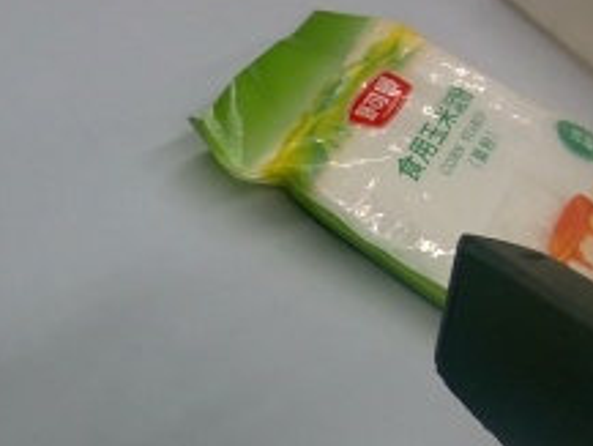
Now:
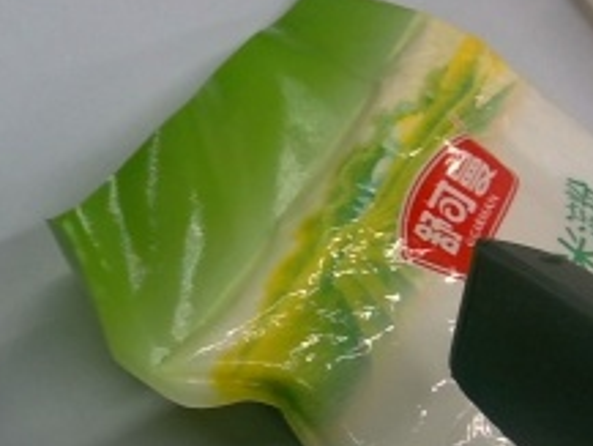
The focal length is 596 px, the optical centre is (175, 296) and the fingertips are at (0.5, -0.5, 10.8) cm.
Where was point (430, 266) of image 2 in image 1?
[361, 127]
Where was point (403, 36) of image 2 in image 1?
[362, 31]
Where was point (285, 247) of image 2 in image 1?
[292, 124]
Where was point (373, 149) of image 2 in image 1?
[335, 82]
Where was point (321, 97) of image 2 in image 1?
[311, 64]
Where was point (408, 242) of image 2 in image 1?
[351, 118]
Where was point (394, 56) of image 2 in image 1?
[355, 41]
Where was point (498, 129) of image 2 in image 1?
[408, 67]
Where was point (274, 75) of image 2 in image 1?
[287, 59]
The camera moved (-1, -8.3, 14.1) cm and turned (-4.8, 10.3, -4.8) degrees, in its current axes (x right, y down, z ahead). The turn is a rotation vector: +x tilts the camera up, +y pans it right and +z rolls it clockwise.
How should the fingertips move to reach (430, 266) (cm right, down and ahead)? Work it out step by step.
Match in image 1: (361, 127)
Lens distortion: small
Corrected for the turn = (361, 127) rotated by (4.8, -10.3, 4.8) degrees = (267, 91)
Parallax in y = 91 − 266 = -175 px
Pixels from centre = 91 − 296 = -205 px
Depth = (focal length × move down − pixels from centre × move ahead) ÷ parallax = (596 × (-8.3) − (-205) × 14.1) ÷ (-175) = (-4946.8 − (-2890.5)) ÷ (-175) = -2056.3 ÷ (-175) = 11.8 cm
Right of the camera = (x − centre x) × depth ÷ focal length = (430 − 175) × 11.8 ÷ 596 = 5.0 cm
Down from the camera = (y − centre y) × depth ÷ focal length = (266 − 296) × 11.8 ÷ 596 = -0.6 cm
Offset = (right, down, depth) − fingertips = (5.0, -0.6, 11.8) − (0.5, -0.5, 10.8) = (4.5, -0.1, 1.0) cm
If I closed now, would that point be between the fingertips? maybe
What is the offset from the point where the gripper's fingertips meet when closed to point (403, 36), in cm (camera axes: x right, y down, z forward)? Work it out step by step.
Match in image 1: (362, 31)
Lens distortion: small
Corrected for the turn = (362, 31) rotated by (4.8, -10.3, 4.8) degrees = (278, -6)
Parallax in x = 278 − 403 = -125 px
Pixels from centre = 278 − 175 = 103 px
Depth = (focal length × move right − pixels from centre × move ahead) ÷ parallax = (596 × (-1) − 103 × 14.1) ÷ (-125) = (-596 − 1452.3) ÷ (-125) = -2048.3 ÷ (-125) = 16.4 cm
Right of the camera = (x − centre x) × depth ÷ focal length = (403 − 175) × 16.4 ÷ 596 = 6.3 cm
Down from the camera = (y − centre y) × depth ÷ focal length = (36 − 296) × 16.4 ÷ 596 = -7.2 cm
Offset = (right, down, depth) − fingertips = (6.3, -7.2, 16.4) − (0.5, -0.5, 10.8) = (5.8, -6.7, 5.6) cm
If I closed now, would that point be between the fingertips? no
